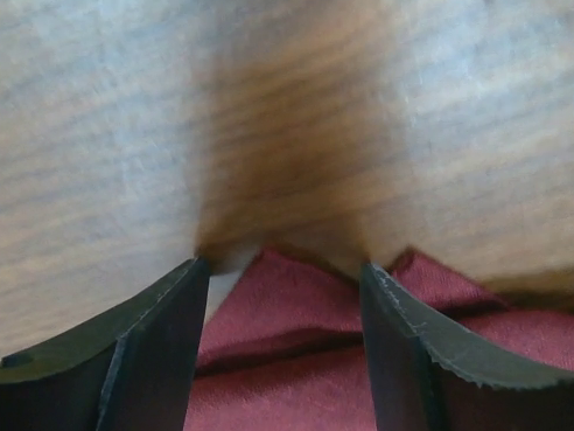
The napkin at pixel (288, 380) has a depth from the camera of 0.163 meters.
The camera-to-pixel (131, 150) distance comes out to 0.132 meters.
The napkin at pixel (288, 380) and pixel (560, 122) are 0.121 meters apart.
